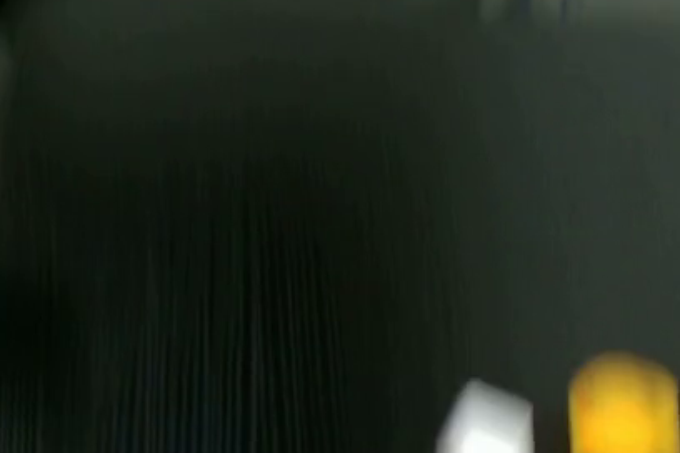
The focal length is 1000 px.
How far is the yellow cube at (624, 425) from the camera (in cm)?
54.1
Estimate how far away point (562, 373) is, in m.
0.533
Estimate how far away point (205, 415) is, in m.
0.502
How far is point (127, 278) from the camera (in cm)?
53.0
